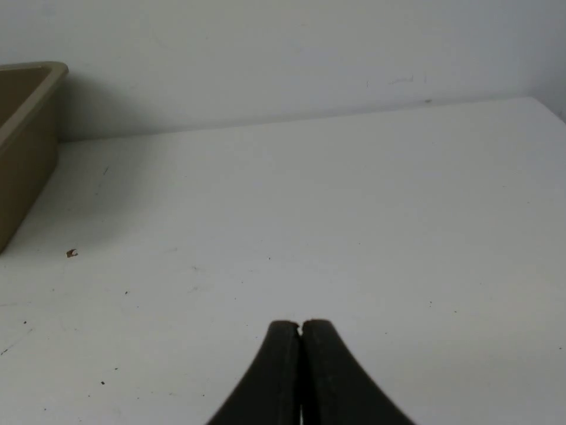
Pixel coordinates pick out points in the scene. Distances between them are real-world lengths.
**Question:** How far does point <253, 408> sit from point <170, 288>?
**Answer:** 29.9 centimetres

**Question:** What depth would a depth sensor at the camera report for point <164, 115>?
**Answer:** 57.9 centimetres

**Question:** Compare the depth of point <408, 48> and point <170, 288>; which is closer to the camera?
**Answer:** Point <170, 288>

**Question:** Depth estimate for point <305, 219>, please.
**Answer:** 42.7 centimetres

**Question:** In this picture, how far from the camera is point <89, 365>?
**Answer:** 31.6 centimetres

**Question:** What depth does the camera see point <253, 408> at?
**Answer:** 8.0 centimetres

